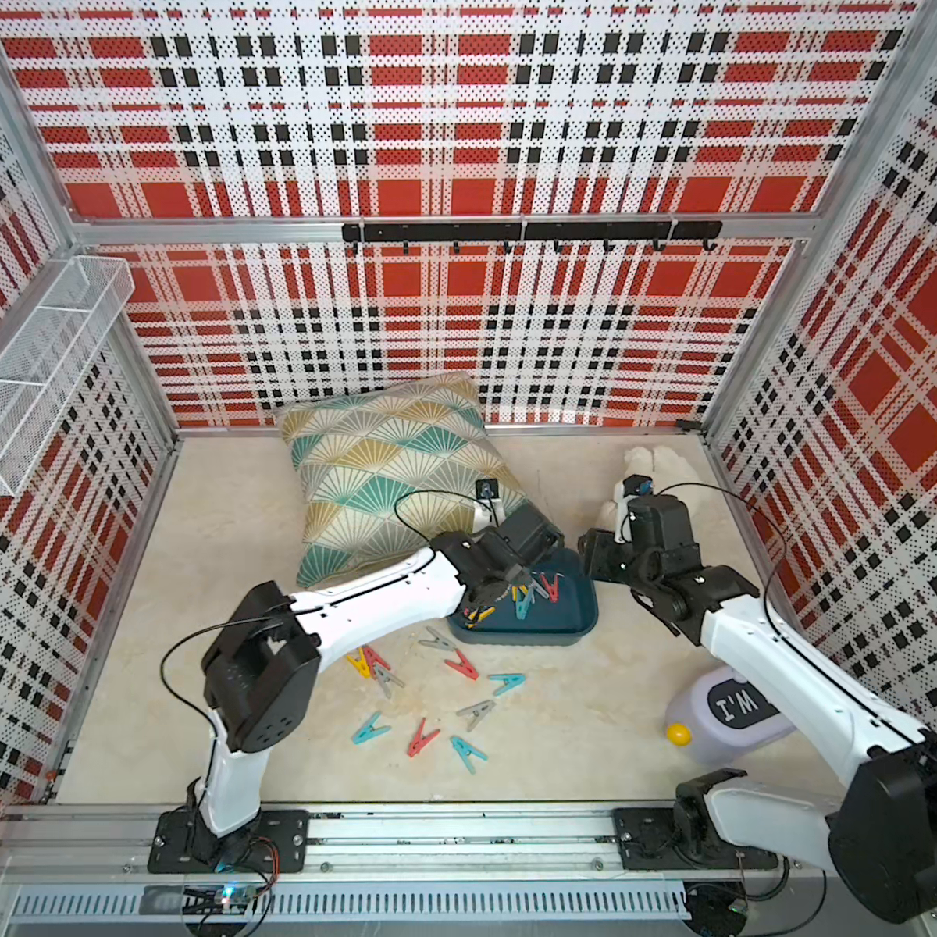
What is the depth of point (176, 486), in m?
1.17
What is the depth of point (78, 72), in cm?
76.6
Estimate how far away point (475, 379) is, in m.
1.22
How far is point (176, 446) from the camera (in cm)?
124.9
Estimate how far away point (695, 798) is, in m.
0.66
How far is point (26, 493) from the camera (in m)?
0.83
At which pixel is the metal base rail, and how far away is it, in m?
(376, 872), 0.728 m
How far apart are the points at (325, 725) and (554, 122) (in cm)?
93.9
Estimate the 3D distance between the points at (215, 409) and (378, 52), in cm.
75.7
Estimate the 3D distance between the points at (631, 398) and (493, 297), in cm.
41.1
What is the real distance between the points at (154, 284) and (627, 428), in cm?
99.9
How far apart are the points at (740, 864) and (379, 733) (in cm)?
49.4
